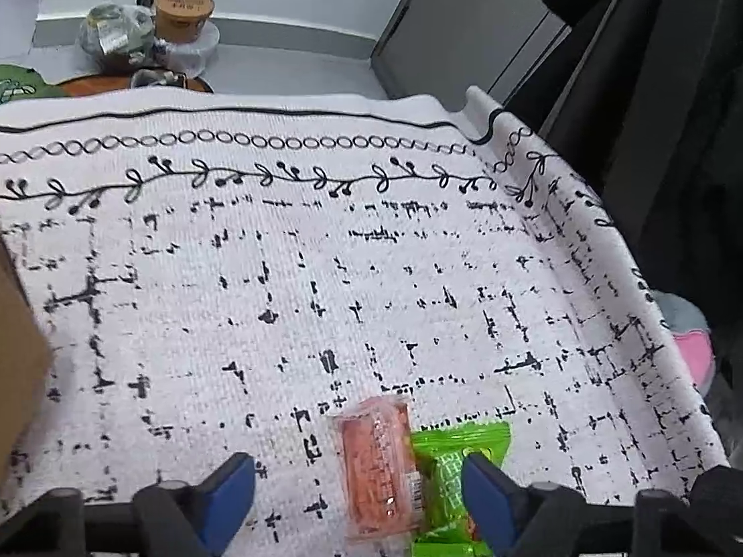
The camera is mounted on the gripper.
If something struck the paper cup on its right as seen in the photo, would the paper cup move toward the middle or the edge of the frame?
the edge

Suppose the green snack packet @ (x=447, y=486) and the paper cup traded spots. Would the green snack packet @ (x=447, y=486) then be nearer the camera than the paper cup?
no

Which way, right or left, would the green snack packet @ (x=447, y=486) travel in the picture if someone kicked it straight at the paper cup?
left

